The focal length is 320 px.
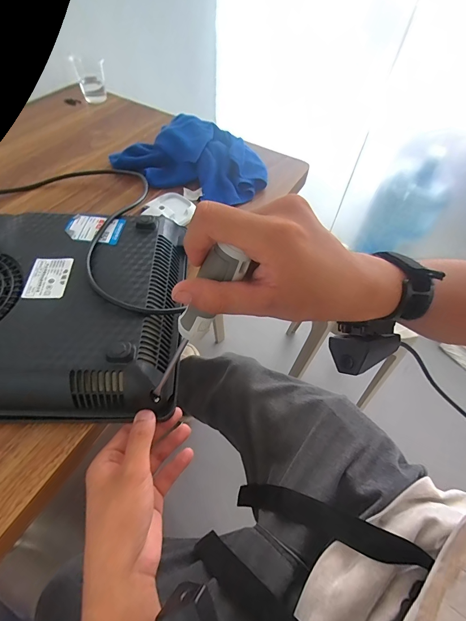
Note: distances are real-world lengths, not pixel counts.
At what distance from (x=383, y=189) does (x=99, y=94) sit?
3.341ft

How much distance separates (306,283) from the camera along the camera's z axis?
0.613 feet

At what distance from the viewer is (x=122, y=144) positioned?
0.618m

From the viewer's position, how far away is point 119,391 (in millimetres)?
293

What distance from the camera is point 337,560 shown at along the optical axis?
1.156 feet

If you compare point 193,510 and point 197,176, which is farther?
point 193,510

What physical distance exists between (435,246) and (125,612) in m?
1.388

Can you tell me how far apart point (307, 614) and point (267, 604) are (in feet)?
0.141

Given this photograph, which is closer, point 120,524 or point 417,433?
point 120,524

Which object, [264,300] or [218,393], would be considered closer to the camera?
[264,300]

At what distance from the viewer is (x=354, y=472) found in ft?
1.396

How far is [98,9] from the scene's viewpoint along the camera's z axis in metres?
1.177

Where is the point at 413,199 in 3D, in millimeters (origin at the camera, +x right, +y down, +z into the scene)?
(661, -406, 1174)

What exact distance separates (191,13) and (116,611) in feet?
5.447

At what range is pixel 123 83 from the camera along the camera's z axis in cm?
138.5

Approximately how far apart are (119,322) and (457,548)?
347mm

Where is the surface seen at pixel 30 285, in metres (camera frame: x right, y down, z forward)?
(-0.215, -0.026, 0.340)

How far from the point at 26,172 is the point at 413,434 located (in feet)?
4.523

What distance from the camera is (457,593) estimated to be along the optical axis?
9.13 inches

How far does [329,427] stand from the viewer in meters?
0.473

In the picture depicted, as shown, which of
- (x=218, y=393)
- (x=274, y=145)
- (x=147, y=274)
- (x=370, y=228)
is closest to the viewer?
(x=147, y=274)

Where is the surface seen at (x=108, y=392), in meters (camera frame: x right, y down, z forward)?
(-0.113, 0.074, 0.291)

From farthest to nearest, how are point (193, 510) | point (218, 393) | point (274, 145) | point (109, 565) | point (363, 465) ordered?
point (274, 145) → point (193, 510) → point (218, 393) → point (363, 465) → point (109, 565)
